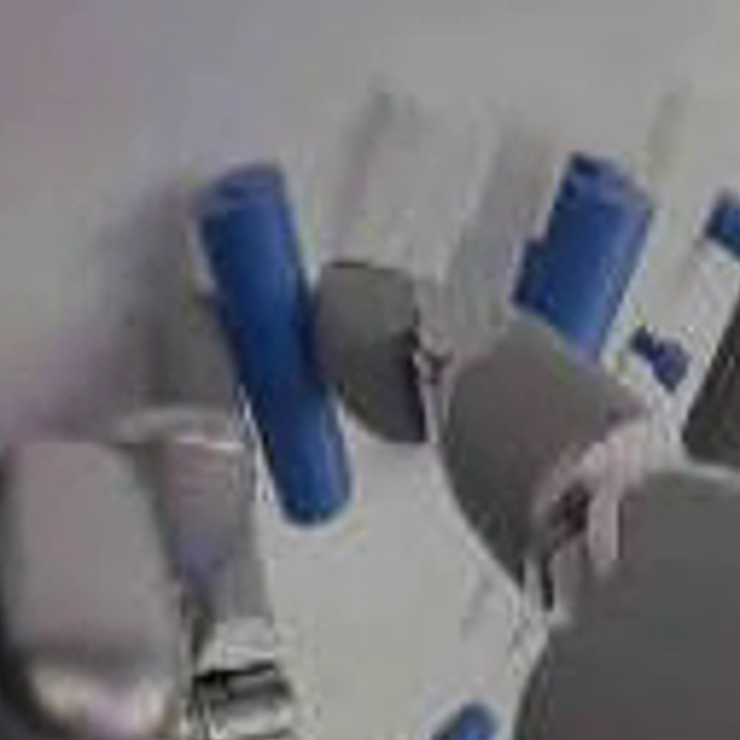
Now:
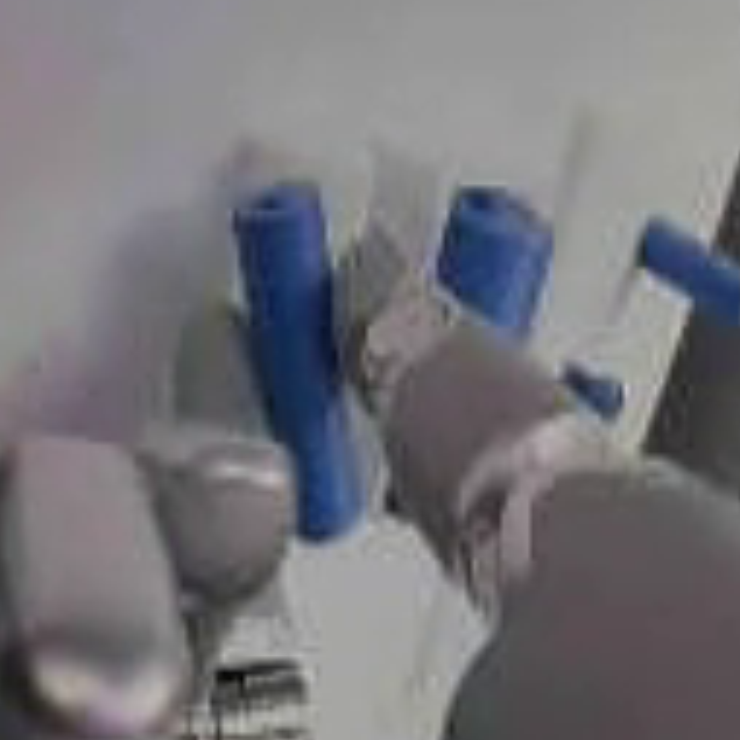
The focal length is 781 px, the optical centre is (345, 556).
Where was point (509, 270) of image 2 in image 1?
[610, 238]
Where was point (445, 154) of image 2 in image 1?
[556, 122]
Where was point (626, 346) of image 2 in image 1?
[690, 315]
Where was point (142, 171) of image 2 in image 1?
[273, 113]
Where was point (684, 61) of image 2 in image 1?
out of view
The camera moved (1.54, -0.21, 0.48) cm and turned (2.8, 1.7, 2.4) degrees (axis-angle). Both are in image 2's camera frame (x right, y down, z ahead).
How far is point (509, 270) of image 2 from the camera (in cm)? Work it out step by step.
In image 1: (610, 238)
Lens distortion: too large to triangulate
Depth ~ 15.2 cm
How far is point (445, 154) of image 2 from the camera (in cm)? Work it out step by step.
In image 1: (556, 122)
Lens distortion: too large to triangulate
Depth ~ 17.0 cm
